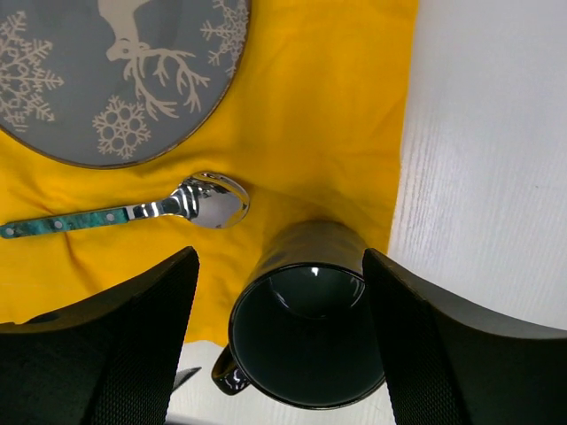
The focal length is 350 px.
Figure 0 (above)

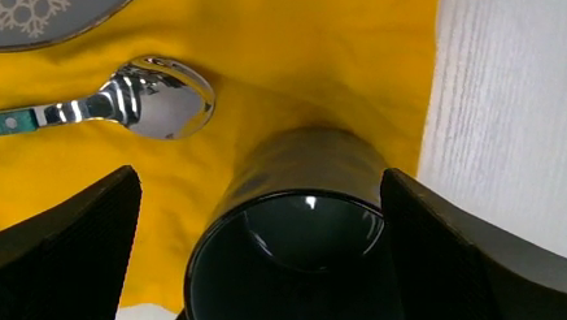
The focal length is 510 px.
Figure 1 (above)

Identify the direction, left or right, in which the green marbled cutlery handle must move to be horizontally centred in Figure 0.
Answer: Right
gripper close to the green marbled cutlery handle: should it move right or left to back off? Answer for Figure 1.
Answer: Right
